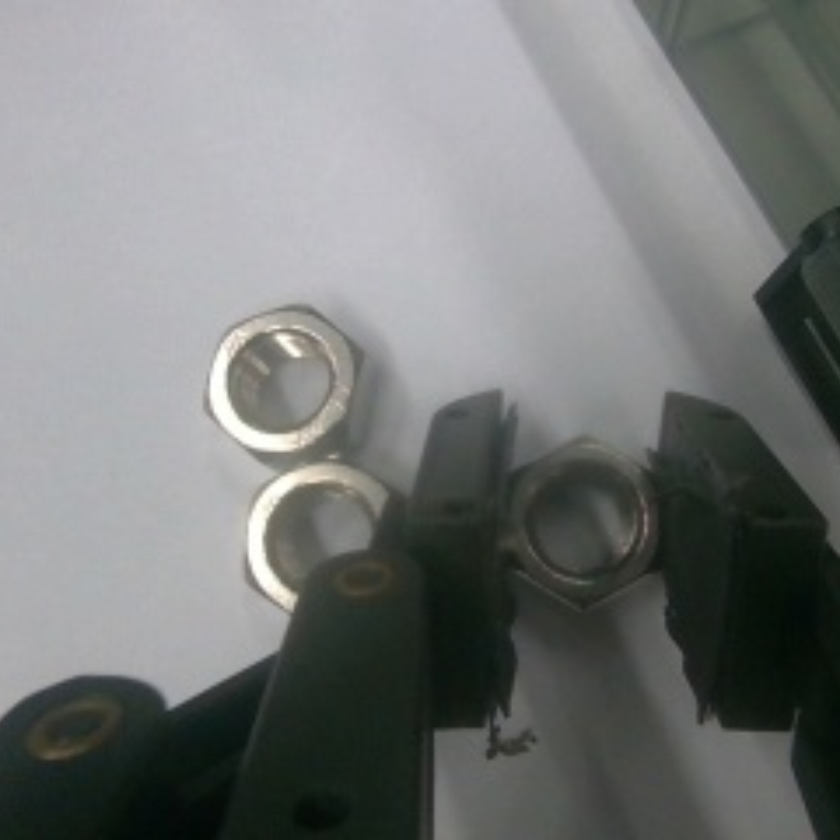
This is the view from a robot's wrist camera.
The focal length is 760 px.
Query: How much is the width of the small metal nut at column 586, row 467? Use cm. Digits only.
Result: 1.8
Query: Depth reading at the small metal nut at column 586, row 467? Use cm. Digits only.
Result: 9.0
